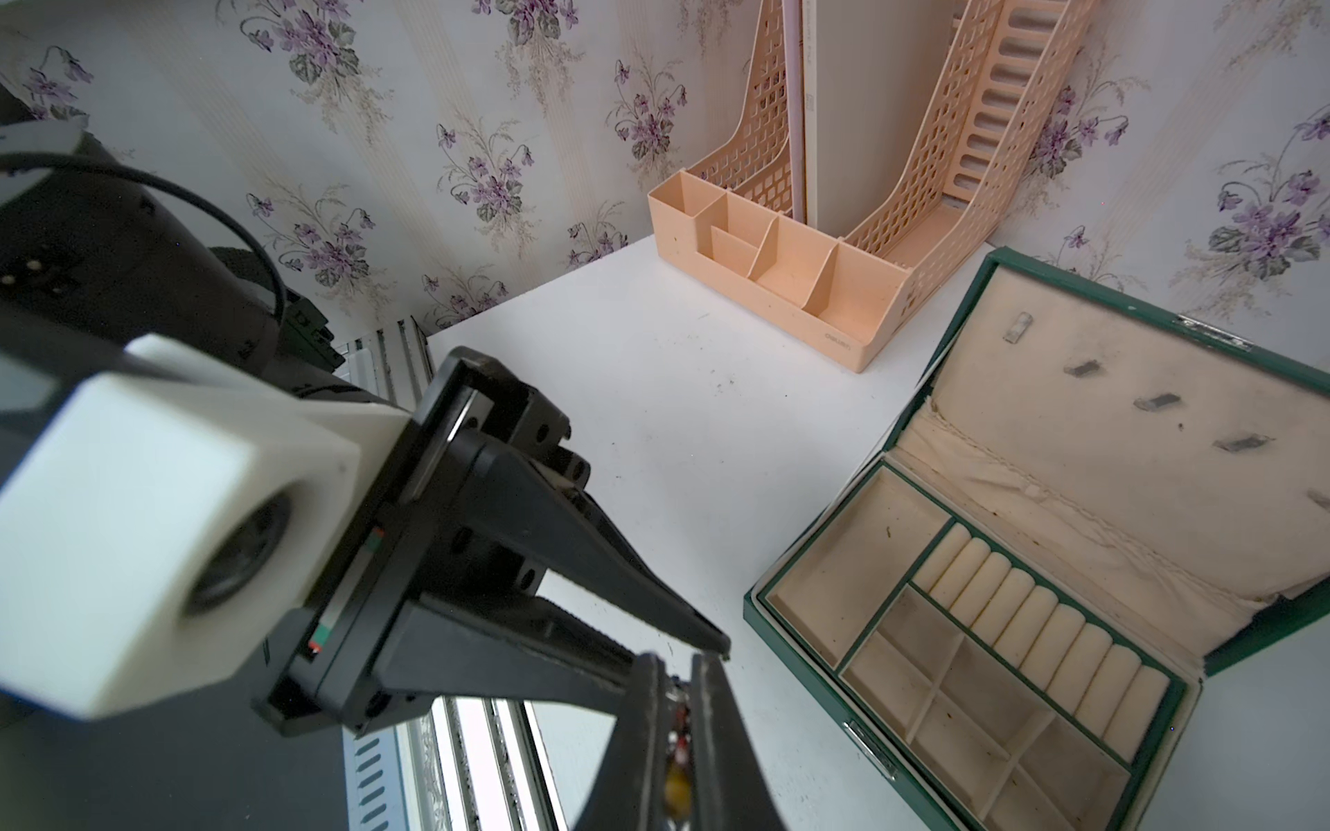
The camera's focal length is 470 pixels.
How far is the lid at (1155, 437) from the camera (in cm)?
28.6
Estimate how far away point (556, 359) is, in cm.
58.8
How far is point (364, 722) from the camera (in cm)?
11.6
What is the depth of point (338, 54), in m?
0.46
